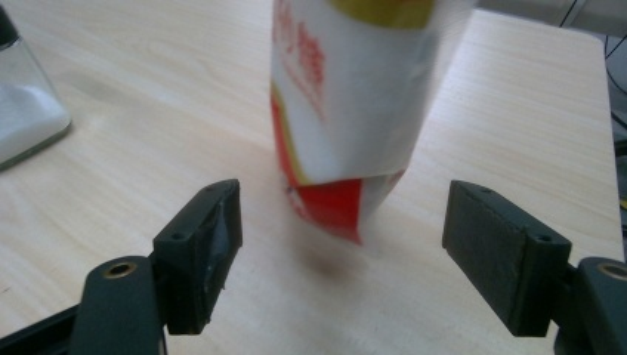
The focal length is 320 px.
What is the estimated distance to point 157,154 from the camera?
23.0 cm

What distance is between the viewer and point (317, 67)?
0.098m

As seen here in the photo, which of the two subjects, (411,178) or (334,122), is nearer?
(334,122)

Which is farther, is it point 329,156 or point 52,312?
point 52,312

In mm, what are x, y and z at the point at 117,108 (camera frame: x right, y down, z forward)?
(-165, -58, 269)

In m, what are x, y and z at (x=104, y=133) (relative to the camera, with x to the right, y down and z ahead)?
(-0.160, -0.033, 0.245)

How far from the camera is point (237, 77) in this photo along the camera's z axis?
303mm

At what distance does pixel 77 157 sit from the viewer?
0.745ft

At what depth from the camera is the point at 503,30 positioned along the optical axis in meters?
0.378

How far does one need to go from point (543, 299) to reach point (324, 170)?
7.5 centimetres

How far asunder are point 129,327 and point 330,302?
0.397 ft

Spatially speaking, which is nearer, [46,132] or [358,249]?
[358,249]

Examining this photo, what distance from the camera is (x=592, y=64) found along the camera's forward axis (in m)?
0.325

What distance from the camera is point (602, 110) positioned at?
271mm

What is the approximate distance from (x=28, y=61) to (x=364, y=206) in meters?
0.220

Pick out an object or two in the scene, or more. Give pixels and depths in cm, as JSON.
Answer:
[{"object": "pouch", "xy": [355, 111], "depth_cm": 9.5}, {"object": "jar", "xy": [24, 111], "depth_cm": 20.5}]

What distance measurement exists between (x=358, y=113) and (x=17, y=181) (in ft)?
0.792

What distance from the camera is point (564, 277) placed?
0.067 metres
